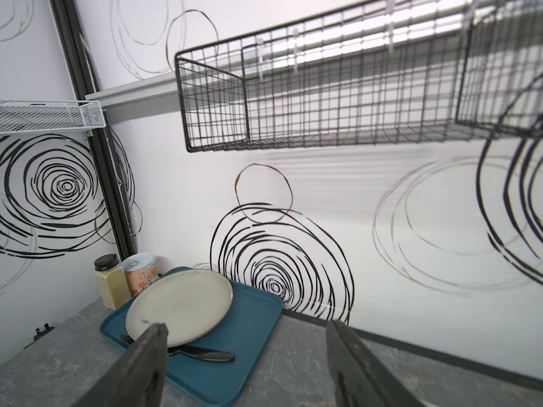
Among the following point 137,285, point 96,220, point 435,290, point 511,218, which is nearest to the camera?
point 511,218

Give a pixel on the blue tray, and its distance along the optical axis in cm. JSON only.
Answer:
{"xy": [256, 316], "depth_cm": 42.5}

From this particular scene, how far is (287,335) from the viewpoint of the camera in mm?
395

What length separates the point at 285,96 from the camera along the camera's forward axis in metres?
0.355

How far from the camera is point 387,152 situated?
1.158ft

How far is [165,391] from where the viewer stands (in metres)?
0.307

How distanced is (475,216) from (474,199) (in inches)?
0.88

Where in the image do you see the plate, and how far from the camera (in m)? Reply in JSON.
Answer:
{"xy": [178, 306], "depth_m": 0.442}

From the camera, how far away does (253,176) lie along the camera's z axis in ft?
1.453

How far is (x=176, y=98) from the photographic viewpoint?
0.450 m

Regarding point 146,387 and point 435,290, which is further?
point 435,290

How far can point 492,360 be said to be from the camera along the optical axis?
1.205 ft

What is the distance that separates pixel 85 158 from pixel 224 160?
0.362 meters

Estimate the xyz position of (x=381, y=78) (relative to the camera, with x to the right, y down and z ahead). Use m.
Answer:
(0.144, -0.154, 0.319)

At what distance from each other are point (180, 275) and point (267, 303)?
0.218 metres

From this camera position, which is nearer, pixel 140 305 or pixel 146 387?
pixel 146 387

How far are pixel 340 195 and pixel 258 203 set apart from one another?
0.153 metres

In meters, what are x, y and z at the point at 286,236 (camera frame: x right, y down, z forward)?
(0.026, 0.060, 0.452)

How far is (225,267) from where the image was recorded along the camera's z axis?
527 mm
